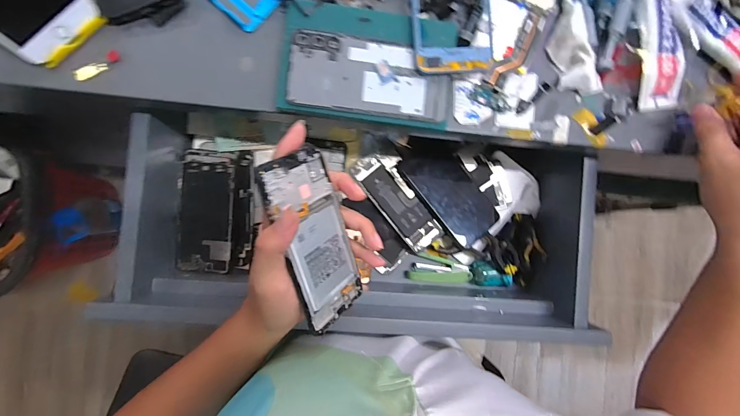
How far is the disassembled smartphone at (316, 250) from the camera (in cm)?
30.5
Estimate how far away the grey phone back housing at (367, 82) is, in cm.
33.8
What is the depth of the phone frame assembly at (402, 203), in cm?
49.3
